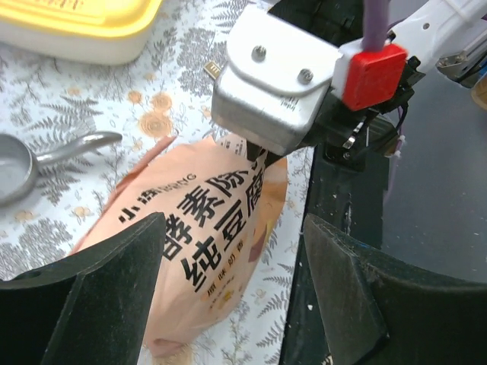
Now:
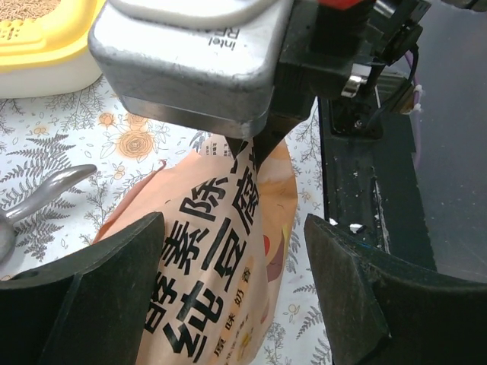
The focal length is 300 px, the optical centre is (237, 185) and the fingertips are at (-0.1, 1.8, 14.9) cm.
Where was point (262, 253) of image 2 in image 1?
[252, 235]
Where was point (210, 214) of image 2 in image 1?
[228, 191]
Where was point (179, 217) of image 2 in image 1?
[202, 184]
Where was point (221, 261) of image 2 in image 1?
[227, 227]
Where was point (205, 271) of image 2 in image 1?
[216, 230]
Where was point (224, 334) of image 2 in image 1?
[216, 282]
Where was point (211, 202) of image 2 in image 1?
[232, 183]
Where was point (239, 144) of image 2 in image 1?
[257, 149]
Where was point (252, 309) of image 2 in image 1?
[237, 274]
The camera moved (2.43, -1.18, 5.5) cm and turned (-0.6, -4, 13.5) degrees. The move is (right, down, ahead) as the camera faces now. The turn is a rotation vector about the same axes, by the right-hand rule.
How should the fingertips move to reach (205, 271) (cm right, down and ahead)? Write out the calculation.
Match in image 1: (216, 230)
Lens distortion: small
Corrected for the turn = (216, 230) rotated by (0.6, 4, -13.5) degrees = (247, 228)
Disparity in y = 228 − 271 = -43 px
Pixels from centre = 228 − 185 = 43 px
Depth = (focal length × move down − pixels from centre × move ahead) / disparity = (300 × (-1.18) − 43 × 5.5) / (-43) = (-354 − 236.5) / (-43) = -590.5 / (-43) = 13.7 cm
Right of the camera = (x − centre x) × depth / focal length = (205 − 237) × 13.7 / 300 = -1.5 cm
Down from the camera = (y − centre y) × depth / focal length = (271 − 185) × 13.7 / 300 = 3.9 cm
From the fingertips = (right, down, depth) − fingertips = (-1.5, 3.9, 13.7) − (-0.1, 1.8, 14.9) = (-1.4, 2.1, -1.2) cm
Between the fingers? yes
